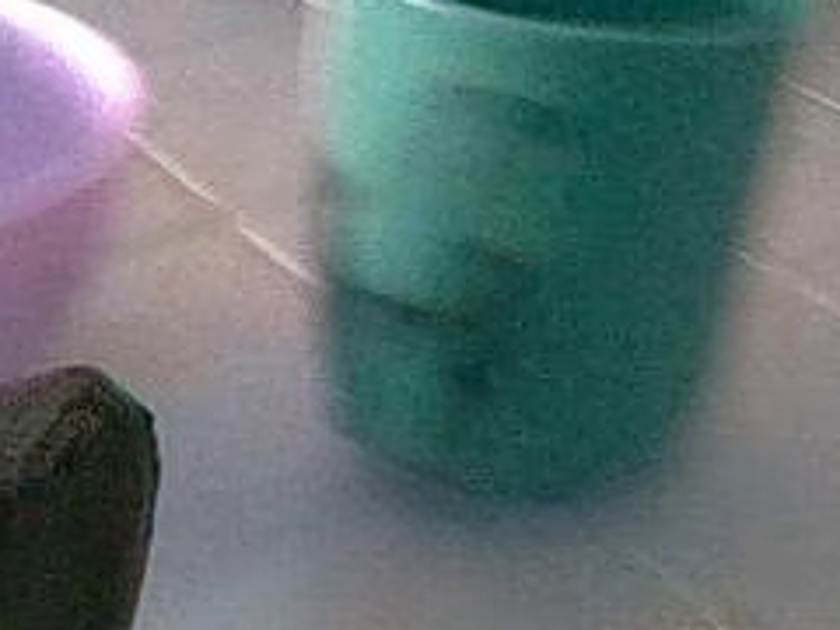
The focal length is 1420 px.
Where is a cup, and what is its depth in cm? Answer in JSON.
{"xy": [547, 71], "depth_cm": 18.9}
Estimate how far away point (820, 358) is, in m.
0.311
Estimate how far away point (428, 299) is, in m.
0.212
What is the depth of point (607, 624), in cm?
22.9
